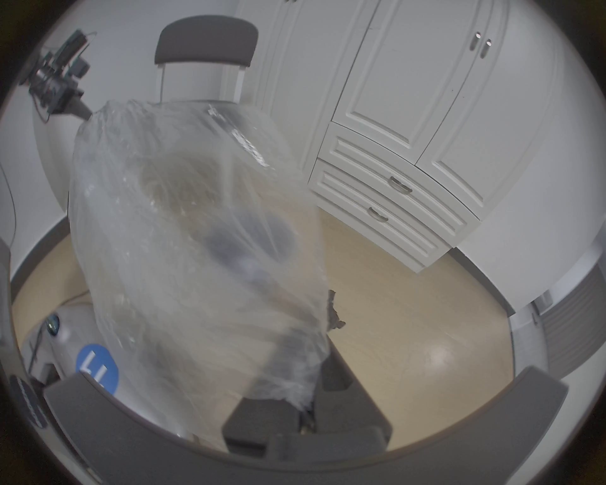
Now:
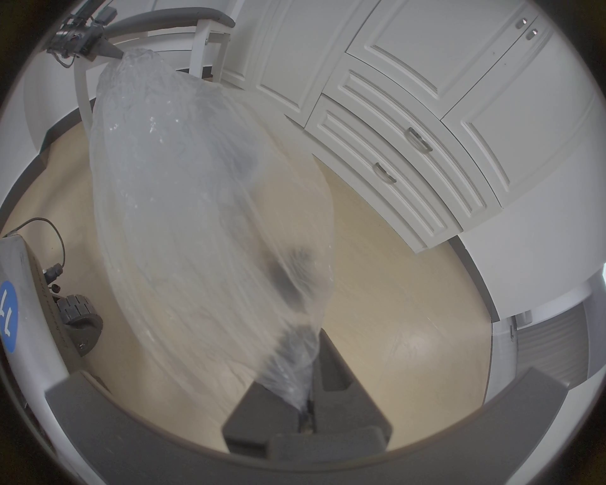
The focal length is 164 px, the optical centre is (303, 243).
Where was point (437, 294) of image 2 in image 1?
[443, 304]
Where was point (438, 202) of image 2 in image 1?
[425, 229]
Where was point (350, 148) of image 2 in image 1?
[346, 199]
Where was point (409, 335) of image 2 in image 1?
[421, 344]
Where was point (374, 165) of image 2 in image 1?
[368, 209]
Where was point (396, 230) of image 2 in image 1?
[396, 257]
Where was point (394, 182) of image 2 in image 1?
[386, 220]
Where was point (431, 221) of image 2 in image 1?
[423, 245]
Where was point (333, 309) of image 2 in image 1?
[353, 331]
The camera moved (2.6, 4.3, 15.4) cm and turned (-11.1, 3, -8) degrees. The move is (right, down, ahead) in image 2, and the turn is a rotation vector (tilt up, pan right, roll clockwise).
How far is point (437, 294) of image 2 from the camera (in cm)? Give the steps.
Same point in image 1: (443, 304)
Lens distortion: too large to triangulate
Estimated depth: about 67.1 cm
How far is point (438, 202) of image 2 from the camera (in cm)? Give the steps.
Same point in image 1: (425, 229)
Lens distortion: too large to triangulate
Estimated depth: about 50.8 cm
